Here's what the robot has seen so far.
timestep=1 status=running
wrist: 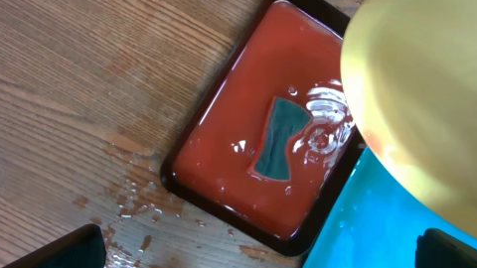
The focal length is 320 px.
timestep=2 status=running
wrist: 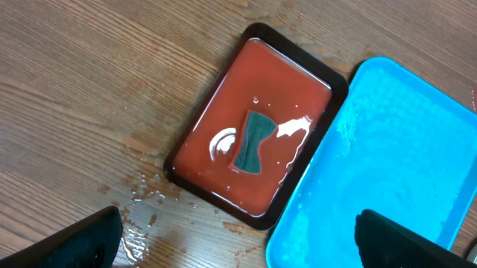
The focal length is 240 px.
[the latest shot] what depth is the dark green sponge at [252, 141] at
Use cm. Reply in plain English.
It's roughly 38.6 centimeters from the lens.

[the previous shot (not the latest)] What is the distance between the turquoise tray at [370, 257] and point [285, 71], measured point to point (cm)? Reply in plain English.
Just about 25.5 centimeters.

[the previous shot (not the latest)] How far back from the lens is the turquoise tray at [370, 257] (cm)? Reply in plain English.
That's 39.5 centimeters.

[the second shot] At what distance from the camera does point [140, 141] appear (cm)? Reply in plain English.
Roughly 36.7 centimeters from the viewpoint.

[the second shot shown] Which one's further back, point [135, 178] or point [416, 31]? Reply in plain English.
The farther one is point [416, 31].

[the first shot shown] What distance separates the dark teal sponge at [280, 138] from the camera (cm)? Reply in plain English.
I'd estimate 38.4 centimeters.

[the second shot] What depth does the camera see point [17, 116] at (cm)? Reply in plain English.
34.5 centimeters from the camera.

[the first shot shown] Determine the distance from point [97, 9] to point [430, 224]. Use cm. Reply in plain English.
My estimate is 48.3 centimeters.

